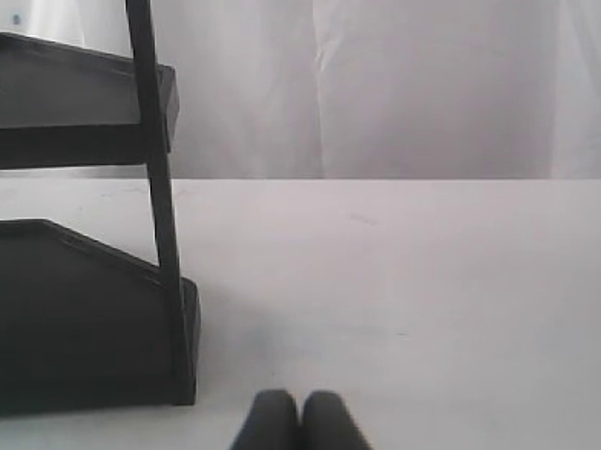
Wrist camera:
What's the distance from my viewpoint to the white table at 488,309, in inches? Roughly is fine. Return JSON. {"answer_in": 21}
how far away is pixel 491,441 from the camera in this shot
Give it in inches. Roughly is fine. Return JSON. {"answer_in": 16}
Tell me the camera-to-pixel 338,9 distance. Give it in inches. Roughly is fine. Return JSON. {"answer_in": 29}
